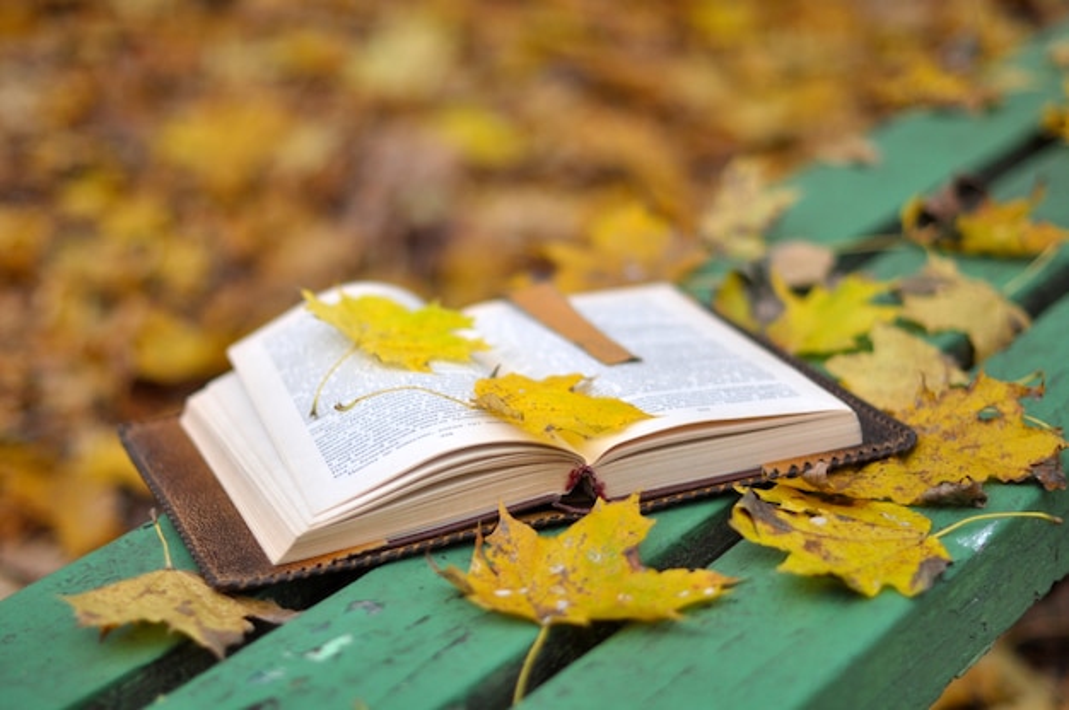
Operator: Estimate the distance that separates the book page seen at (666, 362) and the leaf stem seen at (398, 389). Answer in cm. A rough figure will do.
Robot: The distance separating the book page seen at (666, 362) and the leaf stem seen at (398, 389) is roughly 11 cm.
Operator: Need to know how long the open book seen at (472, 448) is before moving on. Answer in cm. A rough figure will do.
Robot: Based on the photo, the length of the open book seen at (472, 448) is estimated at 27 cm.
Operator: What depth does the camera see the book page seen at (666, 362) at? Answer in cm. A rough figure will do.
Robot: The book page seen at (666, 362) is at a depth of 63 cm.
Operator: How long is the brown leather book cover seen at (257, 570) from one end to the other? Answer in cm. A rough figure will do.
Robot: At full length, the brown leather book cover seen at (257, 570) measures close to 27 cm.
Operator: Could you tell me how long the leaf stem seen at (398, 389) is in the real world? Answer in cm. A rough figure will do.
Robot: At full length, the leaf stem seen at (398, 389) measures close to 5 cm.
